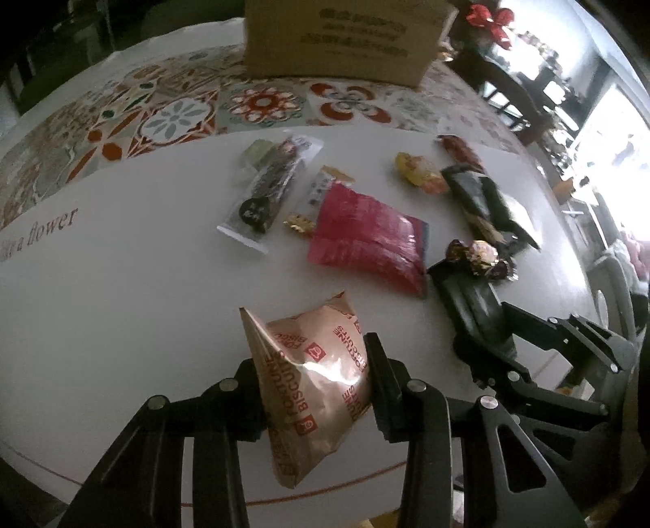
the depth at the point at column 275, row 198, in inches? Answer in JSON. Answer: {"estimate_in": 5.7}
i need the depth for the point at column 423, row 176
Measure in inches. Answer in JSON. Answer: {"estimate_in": 6.7}
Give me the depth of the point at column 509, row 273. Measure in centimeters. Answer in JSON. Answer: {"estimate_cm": 16.8}
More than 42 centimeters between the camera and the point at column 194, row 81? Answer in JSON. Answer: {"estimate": false}
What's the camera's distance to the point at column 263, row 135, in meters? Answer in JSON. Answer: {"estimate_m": 0.181}
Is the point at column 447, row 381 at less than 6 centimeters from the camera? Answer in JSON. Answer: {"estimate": false}
